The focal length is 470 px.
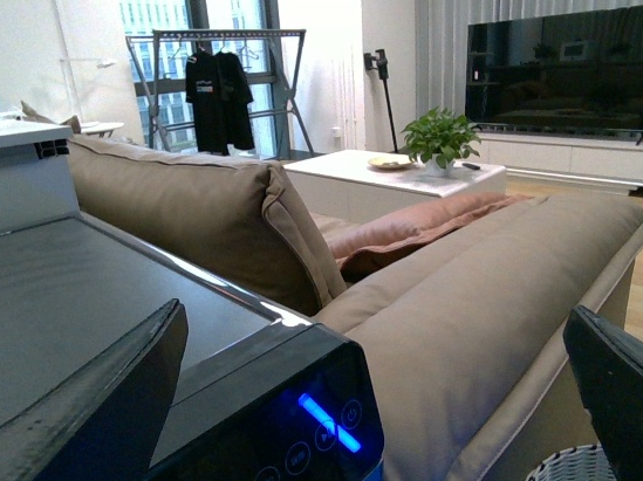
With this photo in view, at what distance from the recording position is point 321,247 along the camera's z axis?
804 millimetres

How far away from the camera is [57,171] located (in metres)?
0.662

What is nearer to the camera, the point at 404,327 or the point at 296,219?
the point at 404,327

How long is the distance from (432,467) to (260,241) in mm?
394

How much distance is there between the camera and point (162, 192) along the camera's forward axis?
801 millimetres

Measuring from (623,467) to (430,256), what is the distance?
776 millimetres

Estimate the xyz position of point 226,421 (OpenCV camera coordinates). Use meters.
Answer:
(-0.048, 0.091, 0.236)

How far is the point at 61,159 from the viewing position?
66.5 cm

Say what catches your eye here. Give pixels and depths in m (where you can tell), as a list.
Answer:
- television (567, 67)
- low white table (383, 176)
- beige sofa (479, 296): 0.641 m

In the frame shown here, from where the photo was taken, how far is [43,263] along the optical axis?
0.490 m

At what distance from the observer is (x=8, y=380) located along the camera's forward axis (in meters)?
0.297

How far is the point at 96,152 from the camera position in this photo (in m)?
1.001

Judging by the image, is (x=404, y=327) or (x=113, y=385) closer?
(x=113, y=385)

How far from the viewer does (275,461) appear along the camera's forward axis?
254 millimetres

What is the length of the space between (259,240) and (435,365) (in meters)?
0.323

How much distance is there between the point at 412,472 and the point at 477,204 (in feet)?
2.861

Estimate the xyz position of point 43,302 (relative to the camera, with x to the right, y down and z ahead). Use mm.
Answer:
(-238, 53, 401)

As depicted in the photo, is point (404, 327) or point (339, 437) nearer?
point (339, 437)
